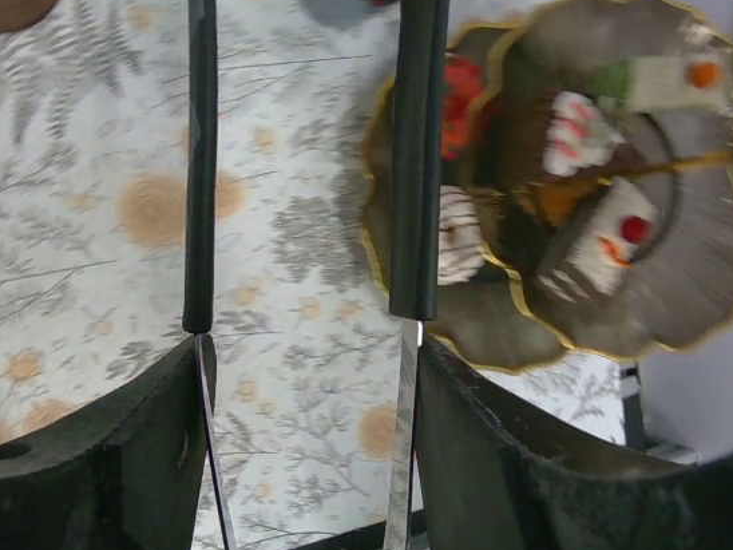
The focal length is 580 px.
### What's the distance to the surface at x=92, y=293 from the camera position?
Approx. 13.1 in.

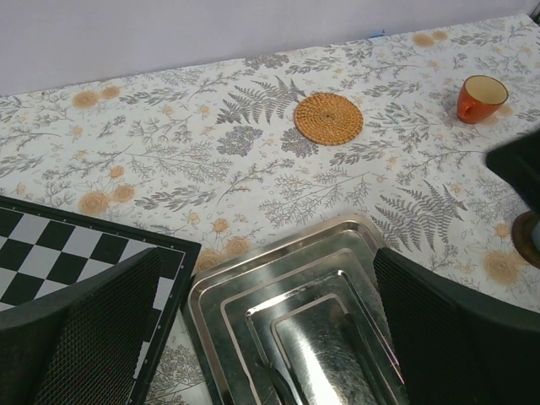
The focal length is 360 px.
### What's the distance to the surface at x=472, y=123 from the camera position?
Approx. 22.5 in.

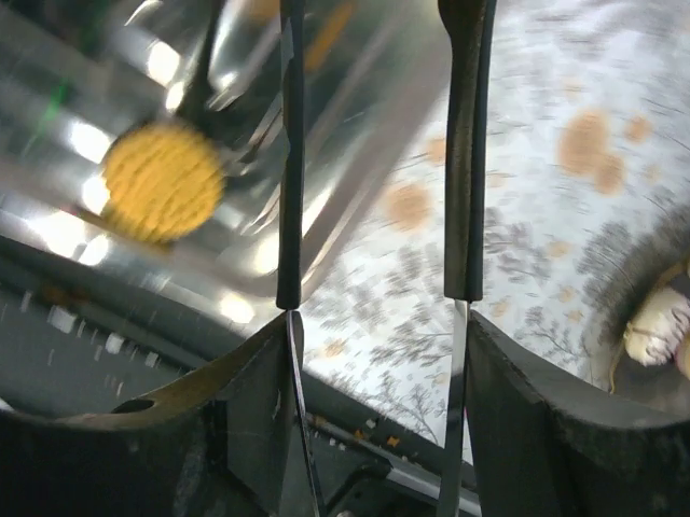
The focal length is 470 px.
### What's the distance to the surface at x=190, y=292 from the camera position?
Approx. 9.2 in.

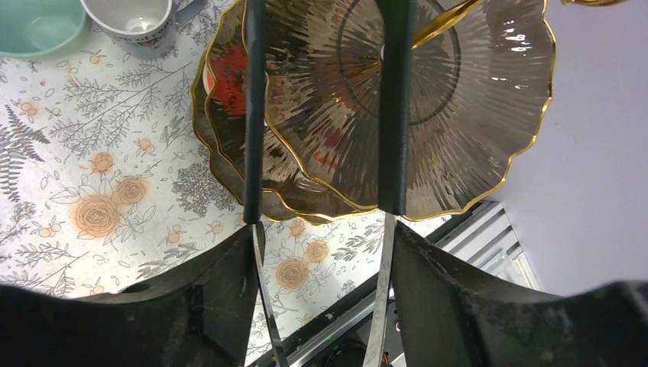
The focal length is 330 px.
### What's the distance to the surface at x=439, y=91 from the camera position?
Approx. 7.0 in.

